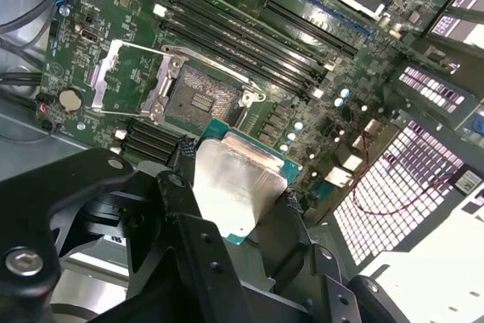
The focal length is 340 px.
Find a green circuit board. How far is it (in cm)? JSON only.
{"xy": [301, 51], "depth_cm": 28.5}
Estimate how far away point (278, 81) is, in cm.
30.3
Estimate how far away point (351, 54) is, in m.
0.286
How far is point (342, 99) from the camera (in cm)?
31.0
